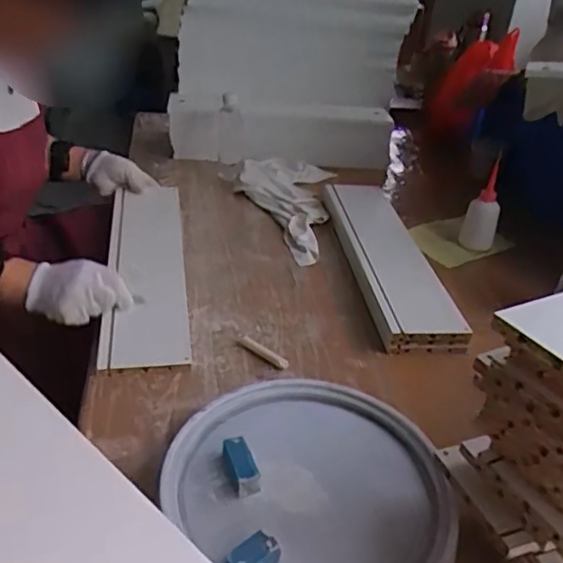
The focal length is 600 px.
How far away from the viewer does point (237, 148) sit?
1.356m

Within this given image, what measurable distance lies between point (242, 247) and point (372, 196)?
1.007 ft

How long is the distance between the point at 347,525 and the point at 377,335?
1.220 ft

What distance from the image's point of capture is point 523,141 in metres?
1.369

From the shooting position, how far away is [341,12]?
1.274 metres

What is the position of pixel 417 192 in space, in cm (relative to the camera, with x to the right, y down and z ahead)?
(36.6, -24.0, 161.9)

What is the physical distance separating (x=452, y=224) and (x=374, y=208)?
160 millimetres

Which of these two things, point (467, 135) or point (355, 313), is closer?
point (355, 313)

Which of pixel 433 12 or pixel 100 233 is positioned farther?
pixel 433 12

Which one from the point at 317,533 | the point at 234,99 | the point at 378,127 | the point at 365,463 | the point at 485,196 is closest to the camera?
the point at 317,533

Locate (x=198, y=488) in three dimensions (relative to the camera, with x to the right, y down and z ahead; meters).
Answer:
(-0.084, 0.211, 0.611)

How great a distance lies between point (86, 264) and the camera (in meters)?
0.840

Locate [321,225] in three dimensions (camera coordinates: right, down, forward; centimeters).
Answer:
(7.9, -10.9, 116.9)

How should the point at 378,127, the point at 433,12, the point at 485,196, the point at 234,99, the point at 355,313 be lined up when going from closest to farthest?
the point at 355,313 → the point at 485,196 → the point at 234,99 → the point at 378,127 → the point at 433,12

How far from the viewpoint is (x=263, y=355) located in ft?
2.708

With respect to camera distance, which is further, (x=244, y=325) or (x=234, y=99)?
(x=234, y=99)

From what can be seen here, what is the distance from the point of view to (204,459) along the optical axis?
63.6 centimetres

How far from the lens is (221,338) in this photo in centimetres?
84.4

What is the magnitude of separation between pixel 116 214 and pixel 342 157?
578 mm

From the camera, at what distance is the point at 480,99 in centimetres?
145.2

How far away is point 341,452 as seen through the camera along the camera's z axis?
0.662 m

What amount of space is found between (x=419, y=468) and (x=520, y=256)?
0.650m

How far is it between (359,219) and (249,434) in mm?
606
